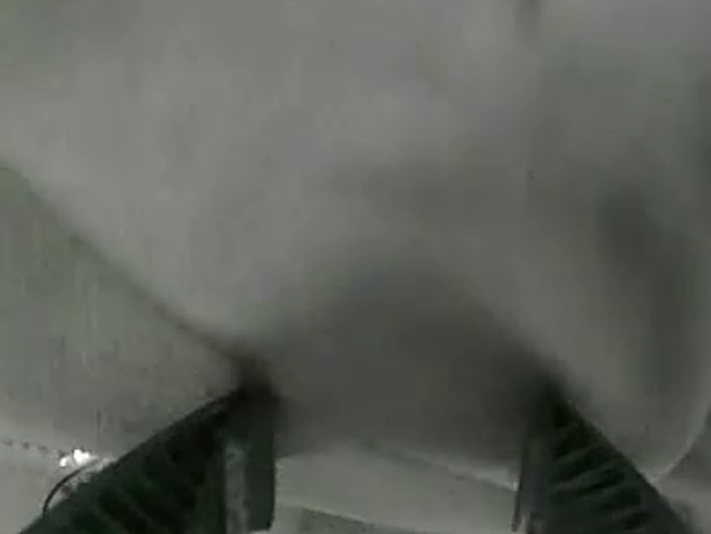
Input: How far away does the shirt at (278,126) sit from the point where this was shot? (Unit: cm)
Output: 12.3
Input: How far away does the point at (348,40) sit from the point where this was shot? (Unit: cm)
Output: 11.8
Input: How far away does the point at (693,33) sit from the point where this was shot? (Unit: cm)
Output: 11.7
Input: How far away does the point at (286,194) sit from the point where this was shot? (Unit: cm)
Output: 12.7
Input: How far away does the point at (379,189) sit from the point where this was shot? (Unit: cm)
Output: 12.6
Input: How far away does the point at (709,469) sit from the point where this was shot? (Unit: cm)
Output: 14.5
